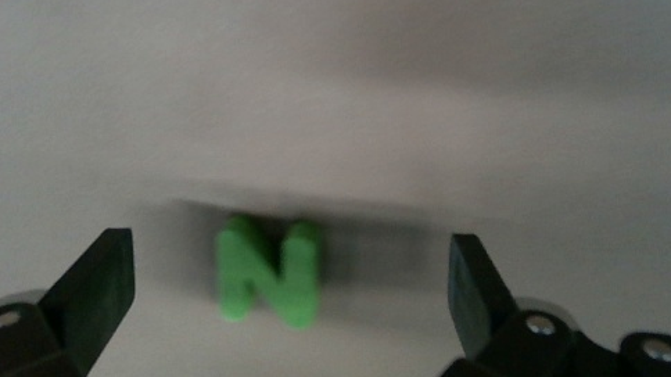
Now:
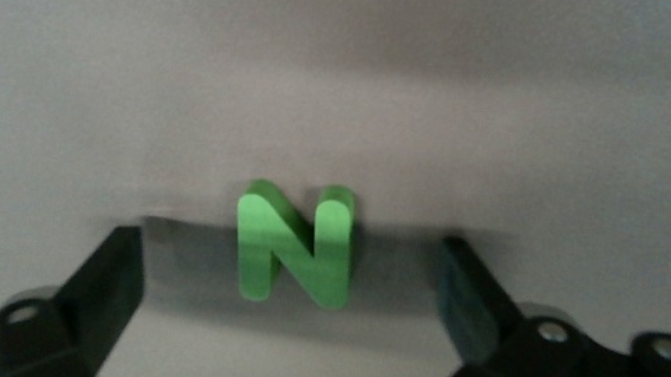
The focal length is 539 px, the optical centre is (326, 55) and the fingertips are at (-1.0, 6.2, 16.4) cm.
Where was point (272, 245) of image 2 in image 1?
[245, 275]
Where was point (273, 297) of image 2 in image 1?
[253, 312]
